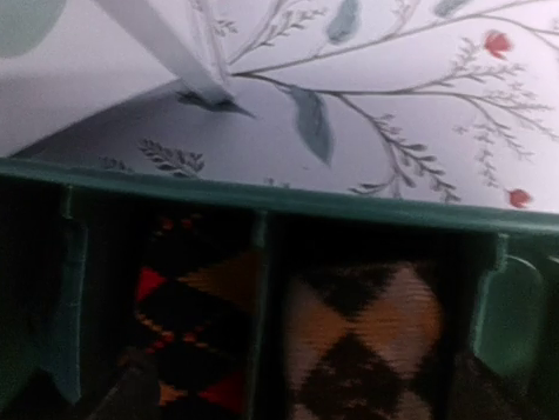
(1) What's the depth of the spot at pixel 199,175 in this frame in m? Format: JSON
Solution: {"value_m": 0.184}
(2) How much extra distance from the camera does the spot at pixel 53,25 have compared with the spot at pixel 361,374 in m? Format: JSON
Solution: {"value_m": 0.063}
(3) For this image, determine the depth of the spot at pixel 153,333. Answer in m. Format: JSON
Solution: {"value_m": 0.119}
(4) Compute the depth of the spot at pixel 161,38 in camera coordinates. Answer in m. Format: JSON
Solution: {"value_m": 0.112}
